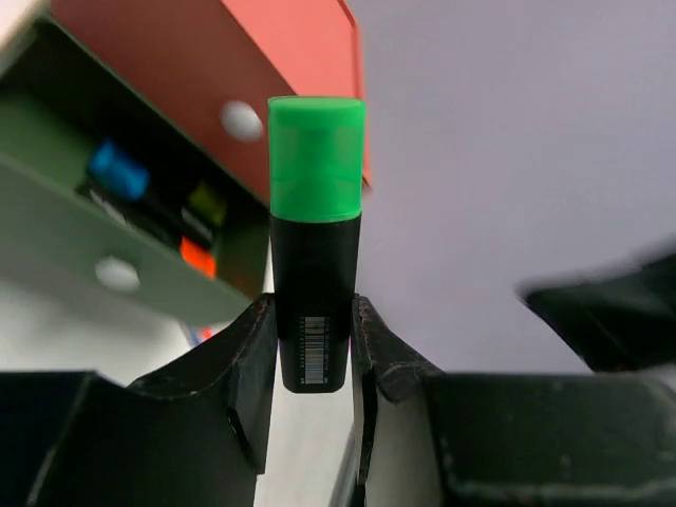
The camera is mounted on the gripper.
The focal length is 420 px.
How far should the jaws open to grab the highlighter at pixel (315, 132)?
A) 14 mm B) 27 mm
B
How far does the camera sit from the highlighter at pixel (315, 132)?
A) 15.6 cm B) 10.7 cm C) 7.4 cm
B
